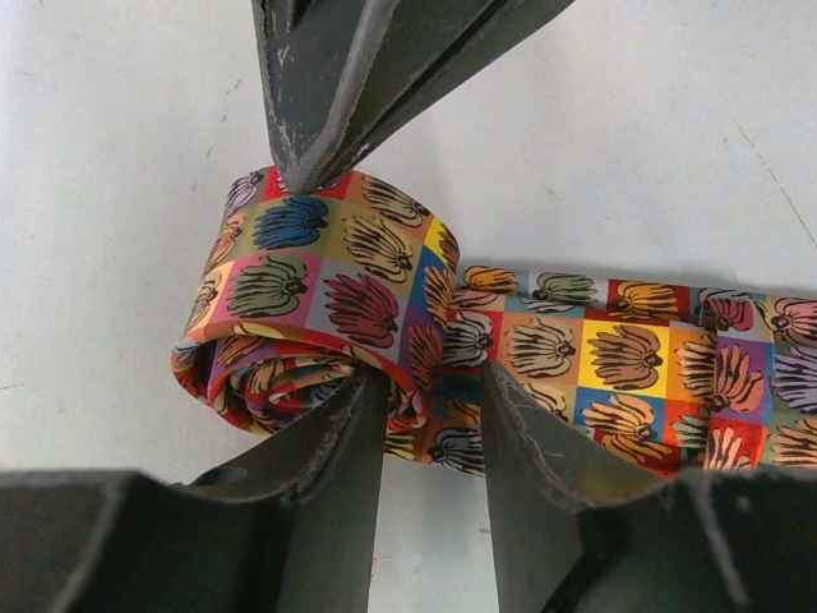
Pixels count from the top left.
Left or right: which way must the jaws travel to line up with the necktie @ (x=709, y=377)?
Right
